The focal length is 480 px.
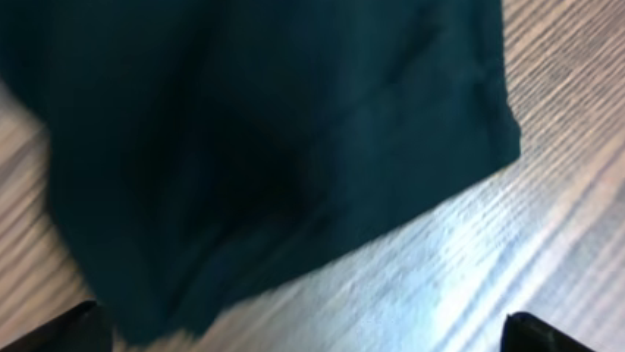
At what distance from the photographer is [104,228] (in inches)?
6.49

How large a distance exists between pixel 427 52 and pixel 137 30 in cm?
10.0

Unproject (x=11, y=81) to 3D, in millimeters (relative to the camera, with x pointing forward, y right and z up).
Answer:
(150, -97, 30)

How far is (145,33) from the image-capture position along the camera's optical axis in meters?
0.154

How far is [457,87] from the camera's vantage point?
174mm

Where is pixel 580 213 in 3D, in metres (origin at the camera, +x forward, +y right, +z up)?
(0.193, 0.108, -0.015)

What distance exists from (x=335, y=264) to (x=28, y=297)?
0.109 meters

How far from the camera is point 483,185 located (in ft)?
0.602

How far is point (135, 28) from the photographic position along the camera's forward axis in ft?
0.502

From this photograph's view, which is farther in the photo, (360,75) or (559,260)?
(559,260)

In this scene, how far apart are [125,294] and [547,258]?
0.165m

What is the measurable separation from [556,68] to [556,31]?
0.013m

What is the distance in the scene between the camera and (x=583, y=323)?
204 mm

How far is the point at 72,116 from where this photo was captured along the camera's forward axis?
156 millimetres

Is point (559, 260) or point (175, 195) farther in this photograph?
point (559, 260)

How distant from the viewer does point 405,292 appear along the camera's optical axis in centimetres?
18.8

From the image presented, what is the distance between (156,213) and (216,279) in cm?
3.3

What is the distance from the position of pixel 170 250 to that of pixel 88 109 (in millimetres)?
56

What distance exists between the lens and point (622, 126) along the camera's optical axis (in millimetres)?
188

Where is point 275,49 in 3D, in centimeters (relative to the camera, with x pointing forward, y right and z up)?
(16.1, -1.3, 4.3)
